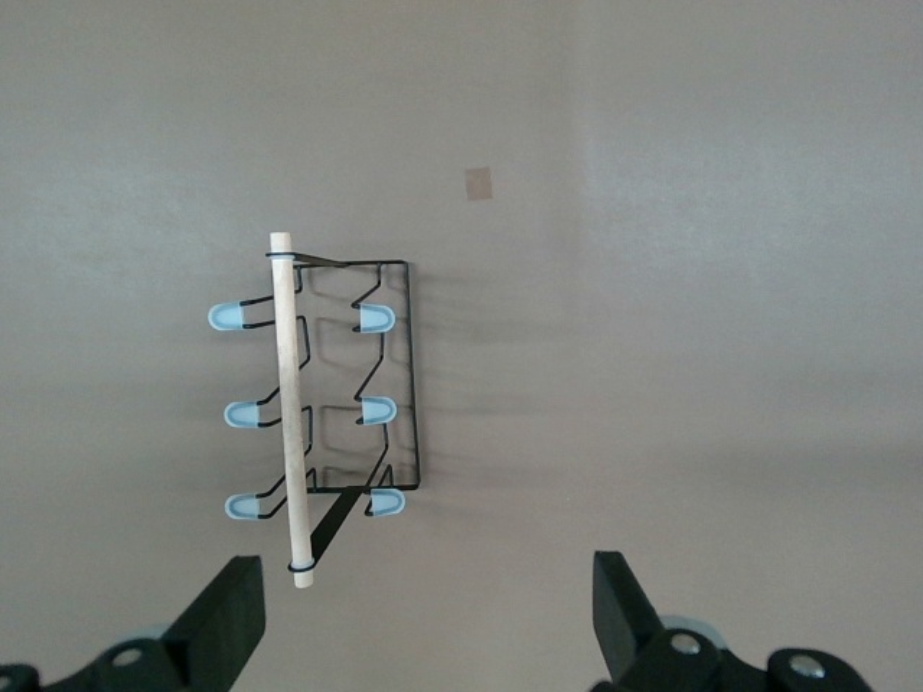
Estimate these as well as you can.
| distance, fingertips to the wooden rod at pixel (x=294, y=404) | 23.9 cm |
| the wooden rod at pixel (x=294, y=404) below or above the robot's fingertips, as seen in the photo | above |
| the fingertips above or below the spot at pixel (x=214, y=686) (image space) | above |
